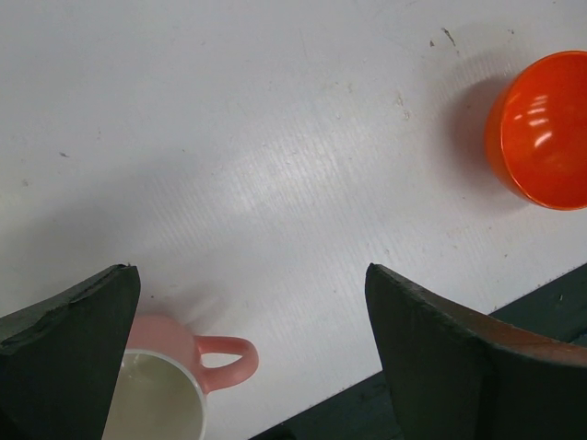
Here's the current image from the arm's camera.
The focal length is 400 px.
Q1. To head to the pink cup at (140, 413), should the glossy red-orange bowl at (561, 135) move down or up in the image?
A1. down

Q2. Would a 10 cm advance along the gripper axis leave the fingertips short of the level of the glossy red-orange bowl at (561, 135)? Reply YES or NO.
A2. YES

Q3. Which side of the frame should the glossy red-orange bowl at (561, 135) be slid toward to align with the gripper?
A3. left

